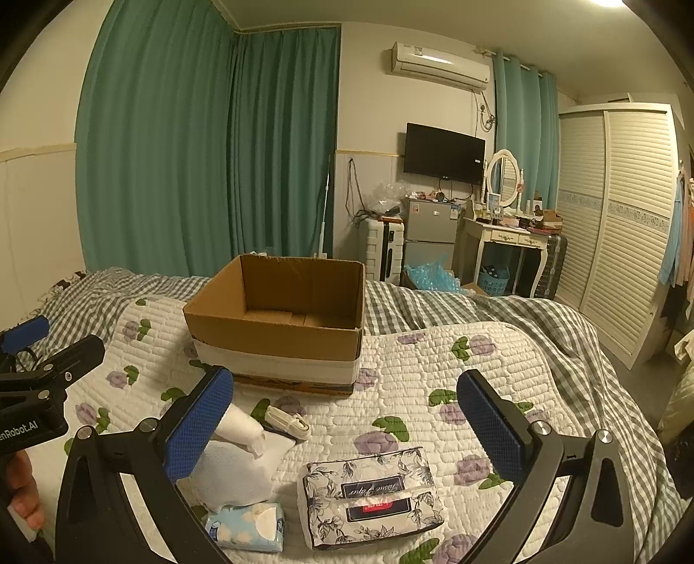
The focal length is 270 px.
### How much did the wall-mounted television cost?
The photo can't tell me that.

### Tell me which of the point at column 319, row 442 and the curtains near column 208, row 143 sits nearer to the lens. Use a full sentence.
Of the point at column 319, row 442 and the curtains near column 208, row 143, the camera is closer to the point at column 319, row 442.

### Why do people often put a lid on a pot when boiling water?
A lid keeps the heat in, so the water boils faster.

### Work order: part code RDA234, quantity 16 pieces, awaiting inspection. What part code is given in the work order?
The part code is RDA234.

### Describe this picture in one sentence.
A gripper reaches over a bed with a quilted floral cover, where an open cardboard box and several small items lie, in a bedroom with green curtains and a white wardrobe.

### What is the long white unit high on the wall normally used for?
Cooling or heating the room.

